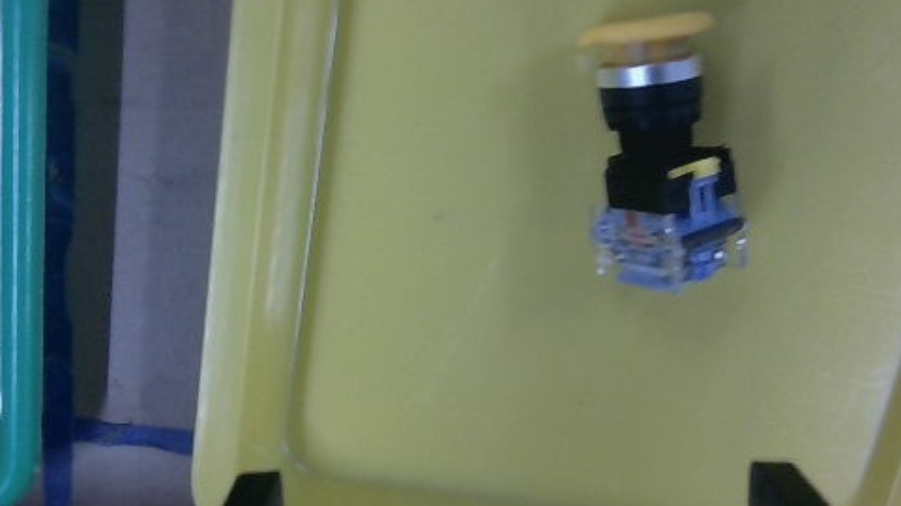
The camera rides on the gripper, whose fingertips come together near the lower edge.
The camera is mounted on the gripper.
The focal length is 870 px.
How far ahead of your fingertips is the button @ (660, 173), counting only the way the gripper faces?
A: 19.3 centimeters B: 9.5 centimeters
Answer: B: 9.5 centimeters
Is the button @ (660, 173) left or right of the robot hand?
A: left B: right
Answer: B: right
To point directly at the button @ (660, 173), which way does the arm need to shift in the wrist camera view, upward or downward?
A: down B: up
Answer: B: up
